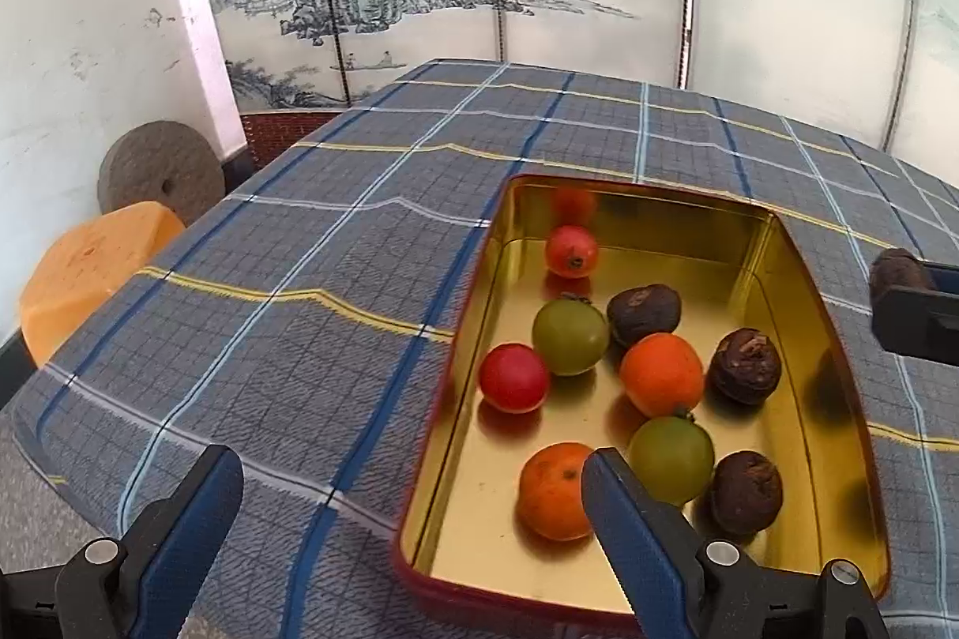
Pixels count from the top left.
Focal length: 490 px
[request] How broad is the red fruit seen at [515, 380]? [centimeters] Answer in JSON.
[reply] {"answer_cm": 3.1}
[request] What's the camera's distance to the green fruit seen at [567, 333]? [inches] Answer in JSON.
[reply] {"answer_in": 8.2}
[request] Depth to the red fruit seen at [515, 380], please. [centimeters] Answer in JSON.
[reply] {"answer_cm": 19.7}
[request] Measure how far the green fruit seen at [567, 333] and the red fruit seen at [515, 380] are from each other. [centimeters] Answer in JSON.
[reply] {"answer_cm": 3.5}
